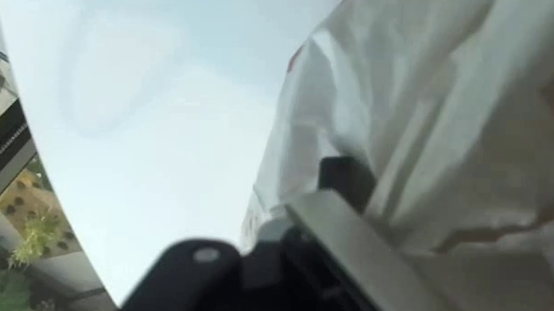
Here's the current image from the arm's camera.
Is it the case that the spot at pixel <120, 209> is closer to the camera than the spot at pixel <329, 274>?
[A] No [B] Yes
A

How much more depth does the spot at pixel <124, 36> have than the spot at pixel <393, 129>?
[A] 105 mm [B] 61 mm [C] 35 mm [D] 182 mm
A

Taking 200 mm as the threshold, is the spot at pixel <152, 253> beyond it from the camera?
[A] Yes [B] No
A

Work out how far the spot at pixel <238, 55> is from the camera's viewpoint.
[A] 225 mm [B] 894 mm [C] 564 mm [D] 356 mm
A

Please tell me the depth of the spot at pixel <245, 54> as seen from the camera.
[A] 224 mm [B] 335 mm [C] 150 mm
A

What's the length of the vector from the spot at pixel <120, 209> to the spot at pixel <393, 129>?
[A] 101 mm [B] 203 mm
B

